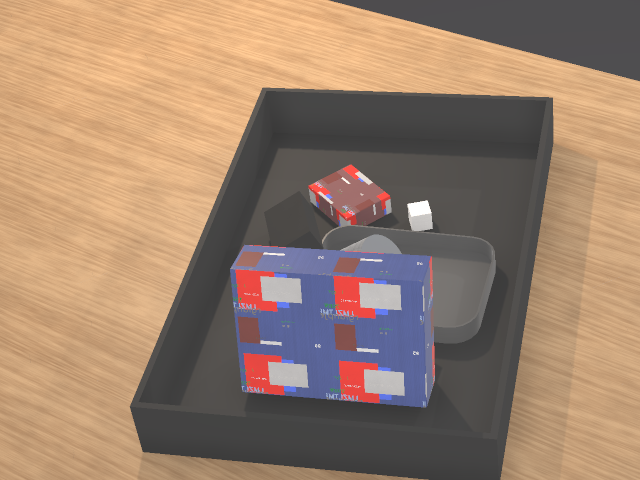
The box at pixel (335, 324) from the block at pixel (293, 224), distance?
26cm
Which one is deeper in the image, the cube at pixel (420, 216) or the box at pixel (335, 324)?
the cube
the depth at the spot at pixel (131, 337)?
177cm
Along the viewing direction, how far away is the spot at pixel (517, 316)?
162cm
Could you check if the block at pixel (293, 224) is closer to the camera than 400cm? True or false?
true
What is the distance between the camera and the spot at pixel (493, 243)?
182cm
Which sits further from the lens, the spot at pixel (138, 146) or the spot at pixel (291, 296)?
the spot at pixel (138, 146)
the depth at the spot at pixel (503, 251)?
181cm
